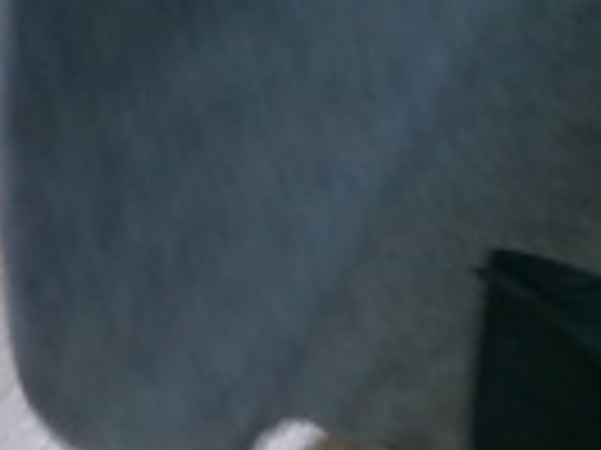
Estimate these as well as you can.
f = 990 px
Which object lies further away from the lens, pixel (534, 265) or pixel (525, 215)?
pixel (525, 215)
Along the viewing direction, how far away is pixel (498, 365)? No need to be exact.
about 116 mm
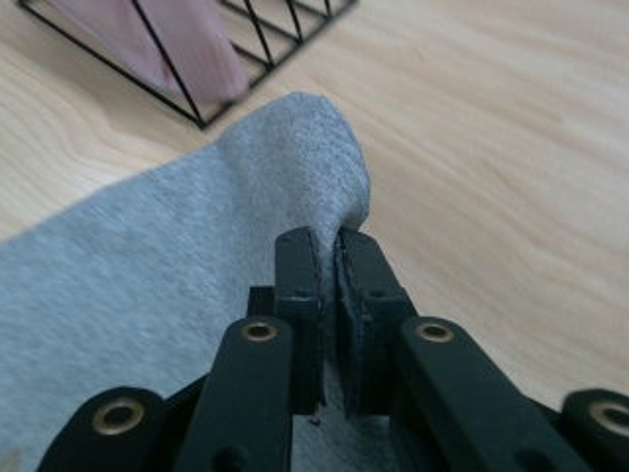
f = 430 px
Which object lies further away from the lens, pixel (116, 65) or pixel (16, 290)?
pixel (116, 65)
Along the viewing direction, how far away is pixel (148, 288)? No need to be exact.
about 196 mm
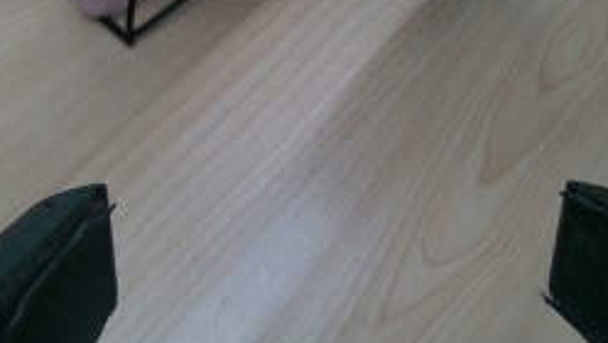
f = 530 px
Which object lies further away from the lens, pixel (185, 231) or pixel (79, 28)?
pixel (79, 28)
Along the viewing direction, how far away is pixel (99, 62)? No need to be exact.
about 239 mm
